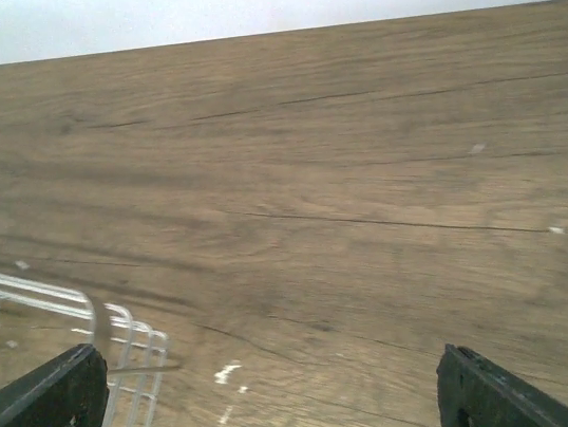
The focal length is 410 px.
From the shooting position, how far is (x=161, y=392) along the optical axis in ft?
0.946

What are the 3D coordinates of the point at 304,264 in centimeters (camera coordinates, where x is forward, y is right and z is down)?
(28.7, 1.4, 3.6)

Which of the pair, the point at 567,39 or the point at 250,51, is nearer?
the point at 567,39

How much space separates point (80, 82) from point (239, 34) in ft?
0.611

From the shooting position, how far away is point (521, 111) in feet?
0.904

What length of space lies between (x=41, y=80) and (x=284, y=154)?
32.4 cm

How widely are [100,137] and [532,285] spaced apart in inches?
14.73

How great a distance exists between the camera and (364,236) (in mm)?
280

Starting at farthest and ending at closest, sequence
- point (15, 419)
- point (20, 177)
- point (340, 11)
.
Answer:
point (20, 177) > point (340, 11) > point (15, 419)

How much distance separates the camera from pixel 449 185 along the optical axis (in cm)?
27.4

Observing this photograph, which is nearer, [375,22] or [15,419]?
[15,419]

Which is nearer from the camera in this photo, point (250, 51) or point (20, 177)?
point (250, 51)

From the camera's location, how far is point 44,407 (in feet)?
0.222

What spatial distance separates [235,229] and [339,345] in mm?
113

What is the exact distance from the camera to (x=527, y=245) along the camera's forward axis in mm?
248

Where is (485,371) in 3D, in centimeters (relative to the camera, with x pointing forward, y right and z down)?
(7.8, 3.8, 3.0)

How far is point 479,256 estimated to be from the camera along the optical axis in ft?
0.833

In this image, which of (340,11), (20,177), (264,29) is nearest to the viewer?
(340,11)

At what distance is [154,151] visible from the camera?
36.6cm

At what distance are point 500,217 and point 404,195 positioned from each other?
0.059m

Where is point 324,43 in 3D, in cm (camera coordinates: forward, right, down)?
(34.5, 3.4, -14.1)

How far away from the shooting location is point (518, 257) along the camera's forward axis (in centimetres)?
24.7

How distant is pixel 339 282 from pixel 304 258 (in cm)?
3.0
